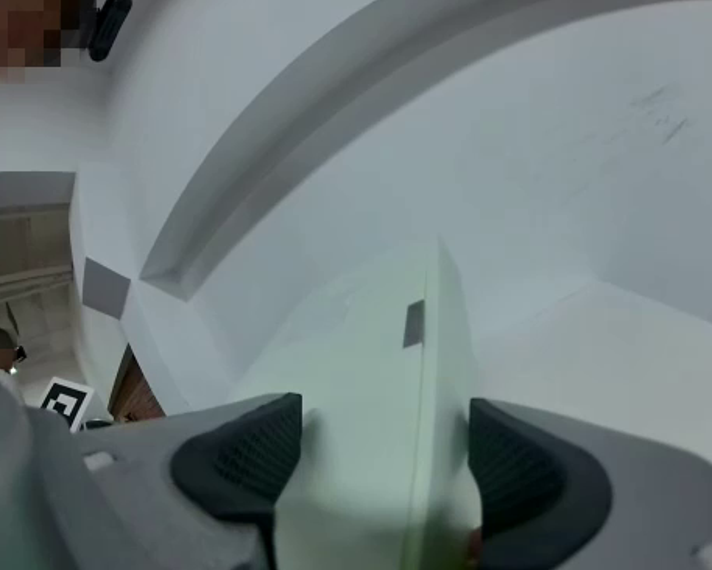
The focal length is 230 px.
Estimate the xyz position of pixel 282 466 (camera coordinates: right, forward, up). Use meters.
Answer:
(-0.030, 0.079, -0.072)

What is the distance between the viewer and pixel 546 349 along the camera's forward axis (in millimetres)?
403

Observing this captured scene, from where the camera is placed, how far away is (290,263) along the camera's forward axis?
66.9cm

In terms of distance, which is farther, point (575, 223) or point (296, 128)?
point (296, 128)

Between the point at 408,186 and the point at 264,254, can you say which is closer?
the point at 408,186

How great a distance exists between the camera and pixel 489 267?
0.462 meters

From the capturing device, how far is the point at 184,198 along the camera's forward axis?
609 mm

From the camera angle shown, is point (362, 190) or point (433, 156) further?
point (362, 190)

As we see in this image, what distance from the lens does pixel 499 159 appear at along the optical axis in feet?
1.360

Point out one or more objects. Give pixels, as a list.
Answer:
- board [373,385]

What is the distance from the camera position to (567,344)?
1.250ft

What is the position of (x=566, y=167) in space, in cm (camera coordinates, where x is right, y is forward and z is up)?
(44.5, 35.6, 25.5)

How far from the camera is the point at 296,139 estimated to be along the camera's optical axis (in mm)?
598

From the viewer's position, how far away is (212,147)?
50.5 centimetres

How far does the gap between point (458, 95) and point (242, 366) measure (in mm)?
1092

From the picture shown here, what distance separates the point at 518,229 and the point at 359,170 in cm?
39.5

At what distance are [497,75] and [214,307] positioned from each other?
1.146m

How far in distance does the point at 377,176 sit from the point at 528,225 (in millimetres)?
361
